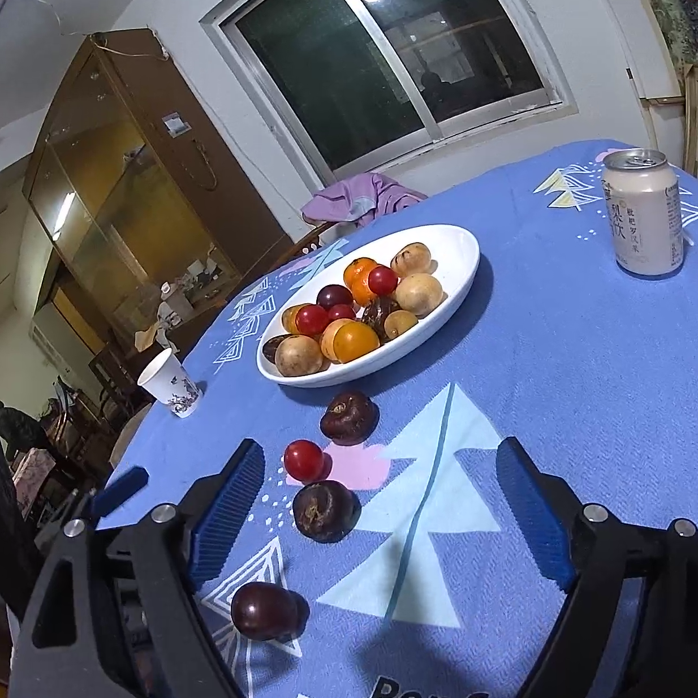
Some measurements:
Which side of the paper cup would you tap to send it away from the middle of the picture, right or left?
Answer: right
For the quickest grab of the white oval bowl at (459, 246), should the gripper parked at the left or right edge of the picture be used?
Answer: right
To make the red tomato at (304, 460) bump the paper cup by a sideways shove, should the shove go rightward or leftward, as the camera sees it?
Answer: leftward
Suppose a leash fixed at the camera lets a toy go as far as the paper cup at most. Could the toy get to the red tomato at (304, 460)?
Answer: yes
